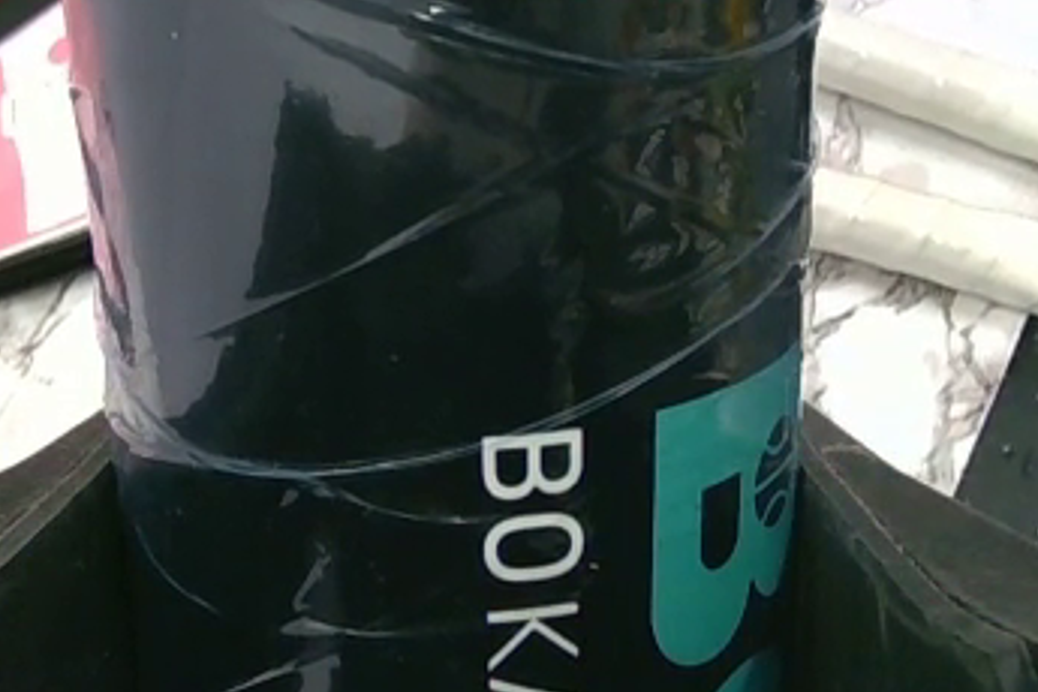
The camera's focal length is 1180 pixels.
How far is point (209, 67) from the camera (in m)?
0.08
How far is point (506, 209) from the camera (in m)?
0.08
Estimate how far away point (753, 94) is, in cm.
8.6
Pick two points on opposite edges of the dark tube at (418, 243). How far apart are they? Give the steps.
Real span: about 5.7 cm
Endpoints: (97, 243), (804, 243)
Apparent span = 804 - 97 = 707 px
